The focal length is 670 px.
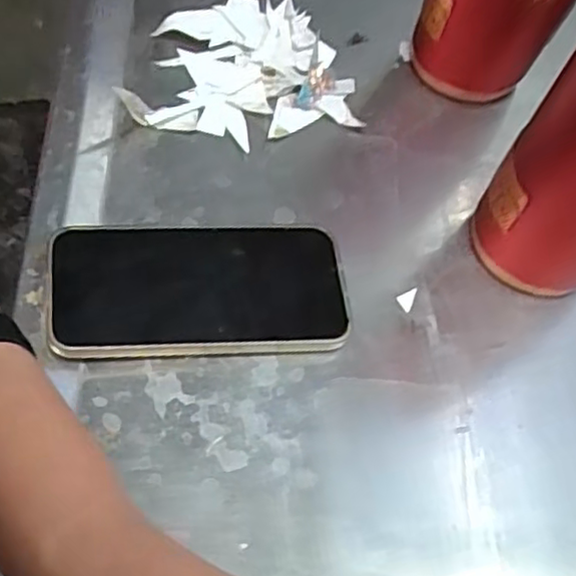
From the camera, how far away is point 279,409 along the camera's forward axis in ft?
1.116

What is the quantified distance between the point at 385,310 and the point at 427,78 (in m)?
0.180

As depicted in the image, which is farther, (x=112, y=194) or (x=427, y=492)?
(x=112, y=194)

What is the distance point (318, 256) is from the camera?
1.247 feet

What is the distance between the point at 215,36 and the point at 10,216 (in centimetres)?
65.7

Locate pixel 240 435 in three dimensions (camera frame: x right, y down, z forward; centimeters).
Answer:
(-2.3, 7.3, 32.8)

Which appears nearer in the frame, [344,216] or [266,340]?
[266,340]

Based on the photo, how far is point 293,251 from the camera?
379 millimetres

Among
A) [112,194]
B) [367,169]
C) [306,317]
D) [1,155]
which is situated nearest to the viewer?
[306,317]

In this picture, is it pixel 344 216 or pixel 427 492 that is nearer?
pixel 427 492

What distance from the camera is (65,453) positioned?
0.200 metres

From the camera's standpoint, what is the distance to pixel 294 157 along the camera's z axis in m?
0.434

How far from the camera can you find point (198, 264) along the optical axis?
1.180 ft

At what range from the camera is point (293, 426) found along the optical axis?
1.102 ft

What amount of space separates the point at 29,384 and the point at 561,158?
27.3cm

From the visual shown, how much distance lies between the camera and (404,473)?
0.336 meters

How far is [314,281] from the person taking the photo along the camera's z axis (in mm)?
368

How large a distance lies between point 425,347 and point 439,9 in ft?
0.691

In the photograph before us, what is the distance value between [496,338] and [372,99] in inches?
6.91

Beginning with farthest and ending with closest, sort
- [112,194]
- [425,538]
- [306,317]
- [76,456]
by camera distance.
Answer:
[112,194] > [306,317] > [425,538] > [76,456]

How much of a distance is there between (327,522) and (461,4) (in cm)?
31.0

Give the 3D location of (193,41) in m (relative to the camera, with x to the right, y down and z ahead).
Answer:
(-0.063, -0.158, 0.452)

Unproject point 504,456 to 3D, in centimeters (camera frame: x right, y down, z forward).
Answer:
(10.8, 8.7, 35.4)
